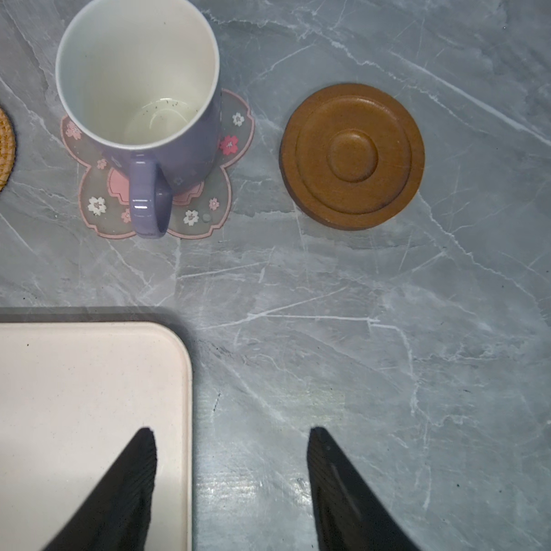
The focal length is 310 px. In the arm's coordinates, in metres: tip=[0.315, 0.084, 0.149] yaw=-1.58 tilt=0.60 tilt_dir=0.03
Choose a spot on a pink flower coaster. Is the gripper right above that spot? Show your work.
Pink flower coaster: at (200, 211)
Going straight down, the gripper lands at: (232, 365)
Error right in the image ≈ -0.025 m
Error up in the image ≈ 0.111 m
Image right, in the arm's axes = (cos(yaw), sin(yaw)) = (cos(-1.58), sin(-1.58)) = (-0.009, -1.000)
Image up, in the arm's axes = (-sin(yaw), cos(yaw)) = (1.000, -0.009)
Move = error right × image right + error up × image up = -0.025 × (-0.009, -1.000) + 0.111 × (1.000, -0.009) = (0.111, 0.024) m
New position = tip + move = (0.315, 0.084) + (0.111, 0.024) = (0.426, 0.108) m
Distance to move = √(0.111² + 0.024²) = 0.114 m
Lined up (within 0.02 m)? 0.114 ≥ 0.02, so no
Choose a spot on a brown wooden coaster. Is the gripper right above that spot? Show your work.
Brown wooden coaster: at (353, 148)
Going straight down, the gripper lands at: (232, 365)
Error right in the image ≈ 0.096 m
Error up in the image ≈ 0.157 m
Image right, in the arm's axes = (cos(yaw), sin(yaw)) = (cos(-1.58), sin(-1.58)) = (-0.009, -1.000)
Image up, in the arm's axes = (-sin(yaw), cos(yaw)) = (1.000, -0.009)
Move = error right × image right + error up × image up = 0.096 × (-0.009, -1.000) + 0.157 × (1.000, -0.009) = (0.156, -0.097) m
New position = tip + move = (0.315, 0.084) + (0.156, -0.097) = (0.471, -0.013) m
Distance to move = √(0.156² + (-0.097)²) = 0.184 m
Lined up (within 0.02 m)? 0.184 ≥ 0.02, so no
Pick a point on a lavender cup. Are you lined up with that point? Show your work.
Lavender cup: at (138, 56)
Going straight down, the gripper lands at: (232, 365)
Error right in the image ≈ -0.062 m
Error up in the image ≈ 0.194 m
Image right, in the arm's axes = (cos(yaw), sin(yaw)) = (cos(-1.58), sin(-1.58)) = (-0.009, -1.000)
Image up, in the arm's axes = (-sin(yaw), cos(yaw)) = (1.000, -0.009)
Move = error right × image right + error up × image up = -0.062 × (-0.009, -1.000) + 0.194 × (1.000, -0.009) = (0.195, 0.060) m
New position = tip + move = (0.315, 0.084) + (0.195, 0.060) = (0.510, 0.144) m
Distance to move = √(0.195² + 0.060²) = 0.204 m
Lined up (within 0.02 m)? 0.204 ≥ 0.02, so no
